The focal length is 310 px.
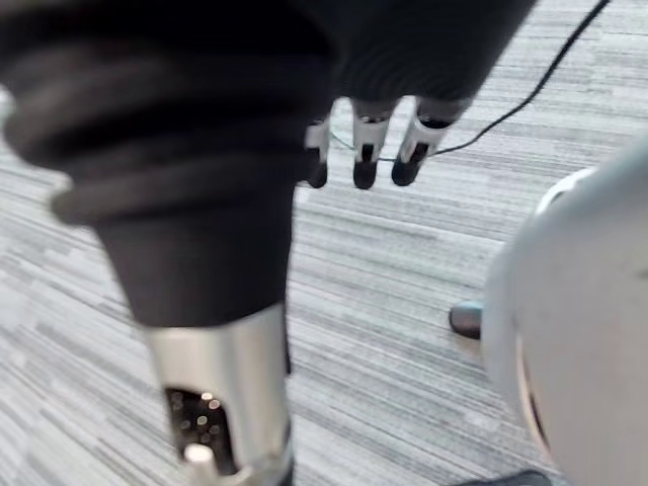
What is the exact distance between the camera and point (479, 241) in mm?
525

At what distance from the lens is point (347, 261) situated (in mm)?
600

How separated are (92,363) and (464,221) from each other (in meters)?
0.91

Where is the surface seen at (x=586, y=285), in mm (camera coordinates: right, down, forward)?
(116, 13, 129)

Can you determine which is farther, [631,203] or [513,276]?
[513,276]

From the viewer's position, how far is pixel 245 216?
0.143 feet

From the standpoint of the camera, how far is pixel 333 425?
54.3 centimetres

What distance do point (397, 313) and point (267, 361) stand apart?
52.5cm

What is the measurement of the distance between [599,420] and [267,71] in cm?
19.0

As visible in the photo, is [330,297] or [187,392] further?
[330,297]

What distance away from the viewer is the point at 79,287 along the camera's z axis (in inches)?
32.23

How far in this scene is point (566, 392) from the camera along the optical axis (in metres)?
0.15

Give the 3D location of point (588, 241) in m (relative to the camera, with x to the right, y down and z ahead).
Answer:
(0.116, -0.006, 0.128)

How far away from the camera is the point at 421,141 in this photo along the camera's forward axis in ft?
0.39

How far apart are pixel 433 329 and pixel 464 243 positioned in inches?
6.25

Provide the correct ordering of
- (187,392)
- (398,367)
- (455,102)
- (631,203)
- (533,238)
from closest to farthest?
1. (187,392)
2. (455,102)
3. (631,203)
4. (533,238)
5. (398,367)

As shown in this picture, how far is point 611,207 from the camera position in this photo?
0.394 feet

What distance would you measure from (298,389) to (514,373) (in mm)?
455

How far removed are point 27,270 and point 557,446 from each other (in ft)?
3.97

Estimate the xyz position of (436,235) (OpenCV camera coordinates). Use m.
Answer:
(0.219, -0.035, 0.551)

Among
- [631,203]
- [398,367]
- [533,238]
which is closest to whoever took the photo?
[631,203]

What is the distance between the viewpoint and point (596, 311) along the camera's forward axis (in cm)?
12.5

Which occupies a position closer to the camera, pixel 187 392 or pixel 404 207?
pixel 187 392
